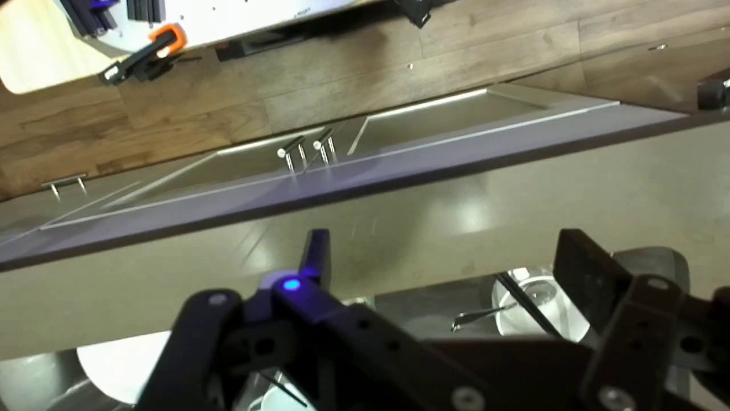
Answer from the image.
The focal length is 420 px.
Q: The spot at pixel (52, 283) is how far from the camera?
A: 0.521 meters, roughly.
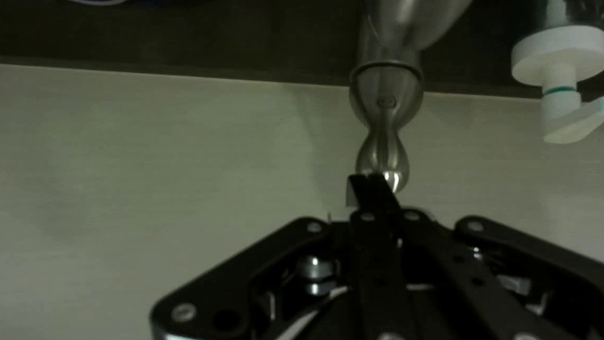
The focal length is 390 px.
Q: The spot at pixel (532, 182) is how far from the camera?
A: 0.371 meters, roughly.
